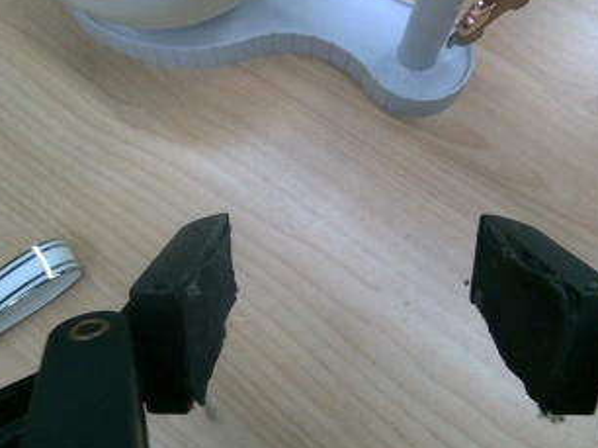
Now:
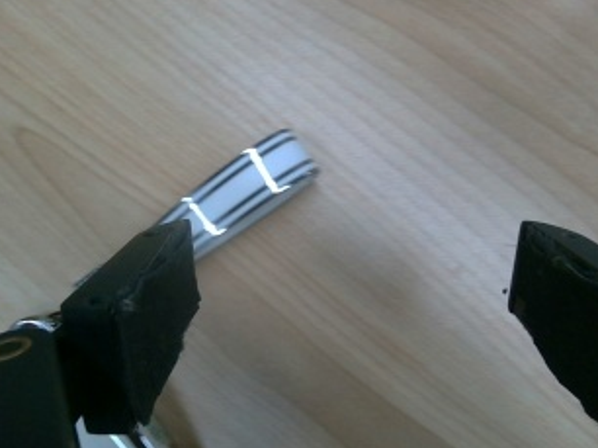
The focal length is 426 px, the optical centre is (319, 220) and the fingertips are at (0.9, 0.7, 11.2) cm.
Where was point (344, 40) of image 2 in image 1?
[119, 168]
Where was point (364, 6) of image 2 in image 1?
[136, 143]
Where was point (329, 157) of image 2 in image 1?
[100, 256]
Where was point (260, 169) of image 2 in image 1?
[42, 259]
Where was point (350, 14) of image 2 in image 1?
[125, 149]
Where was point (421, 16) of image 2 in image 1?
[178, 148]
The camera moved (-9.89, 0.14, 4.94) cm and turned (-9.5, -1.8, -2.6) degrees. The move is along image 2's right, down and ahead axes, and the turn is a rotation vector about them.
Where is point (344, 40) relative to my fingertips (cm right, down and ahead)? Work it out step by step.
In image 1: (119, 168)
Lens distortion: small
With the camera's turn undone = (119, 168) rotated by (9.5, 1.8, 2.6) degrees = (132, 86)
Parallax in x = 132 − 344 = -212 px
Pixels from centre = 132 − 319 = -187 px
Depth = (focal length × move right − pixels from centre × move ahead) / parallax = (426 × (-9.89) − (-187) × 4.94) / (-212) = (-4213.14 − (-923.78)) / (-212) = -3289.36 / (-212) = 15.5 cm
Right of the camera = (x − centre x) × depth / focal length = (344 − 319) × 15.5 / 426 = 0.9 cm
Down from the camera = (y − centre y) × depth / focal length = (40 − 220) × 15.5 / 426 = -6.5 cm
From the fingertips = (right, down, depth) − fingertips = (0.9, -6.5, 15.5) − (0.9, 0.7, 11.2) = (0.0, -7.2, 4.3) cm
Between the fingers? no
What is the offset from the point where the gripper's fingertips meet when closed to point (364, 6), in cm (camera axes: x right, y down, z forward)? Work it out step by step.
In image 1: (136, 143)
Lens distortion: small
With the camera's turn undone = (136, 143) rotated by (9.5, 1.8, 2.6) degrees = (149, 60)
Parallax in x = 149 − 364 = -215 px
Pixels from centre = 149 − 319 = -170 px
Depth = (focal length × move right − pixels from centre × move ahead) / parallax = (426 × (-9.89) − (-170) × 4.94) / (-215) = (-4213.14 − (-839.8)) / (-215) = -3373.34 / (-215) = 15.7 cm
Right of the camera = (x − centre x) × depth / focal length = (364 − 319) × 15.7 / 426 = 1.7 cm
Down from the camera = (y − centre y) × depth / focal length = (6 − 220) × 15.7 / 426 = -7.9 cm
From the fingertips = (right, down, depth) − fingertips = (1.7, -7.9, 15.7) − (0.9, 0.7, 11.2) = (0.8, -8.6, 4.5) cm
Between the fingers? no
